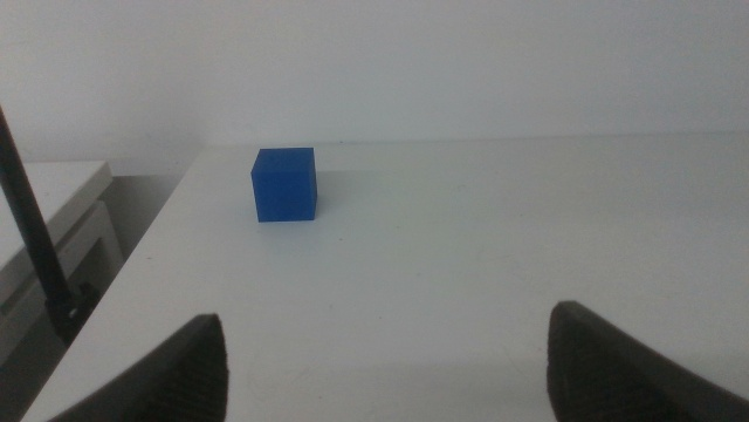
**Question:** Teleop check — nudging the hand 20 centimetres forward, would it still be short of the dark rod?
**Answer:** yes

**Question:** How far are the pincers' tips from the blue cube?
**Answer:** roughly 36.5 centimetres

**Question:** Tell me the sideways offset of the dark rod relative to the end effector.
**Answer:** It's 28.6 centimetres left.

